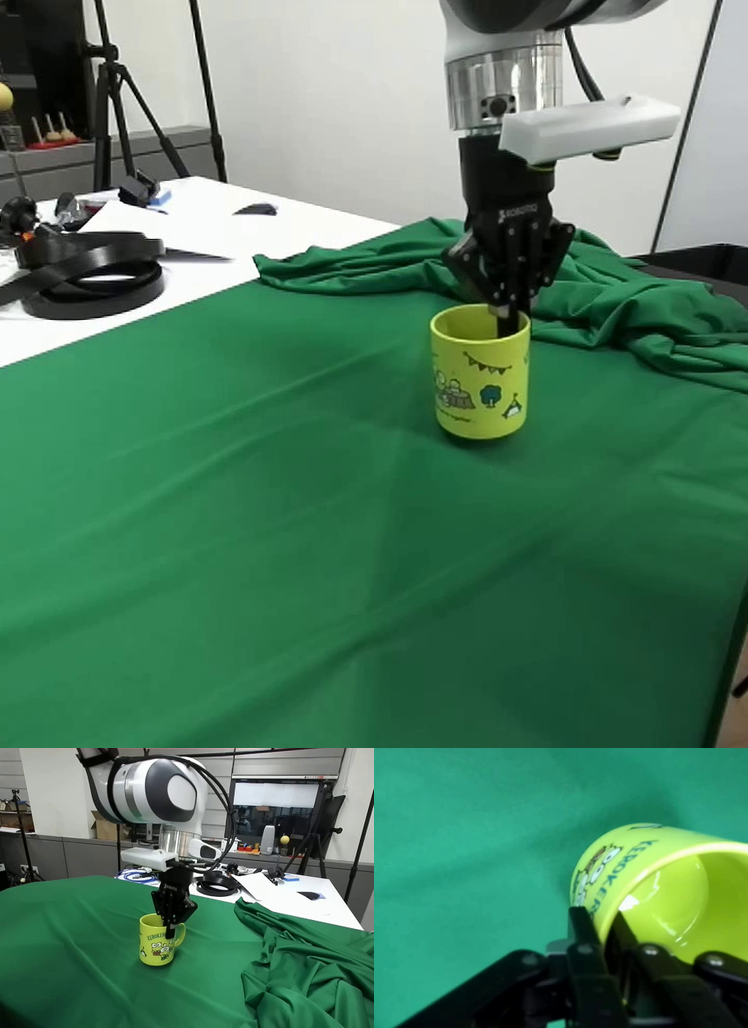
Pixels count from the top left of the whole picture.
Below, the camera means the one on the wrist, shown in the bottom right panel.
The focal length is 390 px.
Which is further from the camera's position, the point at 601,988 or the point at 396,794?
the point at 396,794

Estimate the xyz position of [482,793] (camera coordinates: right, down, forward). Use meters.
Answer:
(-0.050, -0.060, 0.245)

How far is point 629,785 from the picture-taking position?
24.7 centimetres

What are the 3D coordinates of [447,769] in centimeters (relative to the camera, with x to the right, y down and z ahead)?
(-7.2, -7.5, 24.2)

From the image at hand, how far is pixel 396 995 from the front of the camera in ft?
0.87

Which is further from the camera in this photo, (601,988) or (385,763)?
(385,763)

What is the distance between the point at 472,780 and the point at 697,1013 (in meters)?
0.20

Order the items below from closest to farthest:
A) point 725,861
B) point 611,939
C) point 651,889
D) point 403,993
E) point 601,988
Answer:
point 601,988 < point 611,939 < point 725,861 < point 651,889 < point 403,993

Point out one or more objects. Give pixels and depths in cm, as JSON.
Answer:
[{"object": "yellow mug", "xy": [653, 856], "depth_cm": 15.3}]

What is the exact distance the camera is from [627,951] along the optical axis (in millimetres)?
134

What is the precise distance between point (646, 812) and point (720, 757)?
0.05 metres

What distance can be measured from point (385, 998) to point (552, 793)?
18.3cm

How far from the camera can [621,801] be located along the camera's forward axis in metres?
0.25

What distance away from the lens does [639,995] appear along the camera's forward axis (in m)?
0.13

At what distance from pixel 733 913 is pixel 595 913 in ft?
0.29

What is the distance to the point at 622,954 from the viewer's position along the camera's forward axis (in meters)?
0.14

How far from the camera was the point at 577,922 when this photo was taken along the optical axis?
154 millimetres

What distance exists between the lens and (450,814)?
24.7cm
